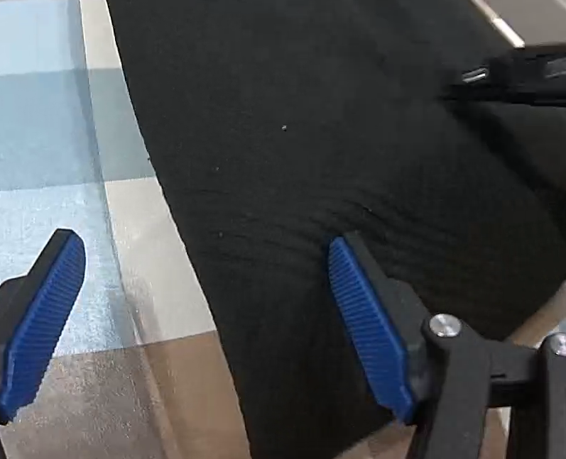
<question>From this vantage point, how far off is the surface at [94, 90]? Roughly is fine.</question>
<answer>19 cm.</answer>
<question>What's the depth to the surface at [335, 364]? Roughly is fine.</question>
<answer>14 cm.</answer>
<question>Where along the depth axis is the surface at [48, 228], counting from the camera? Roughly is fine.</question>
<answer>15 cm.</answer>
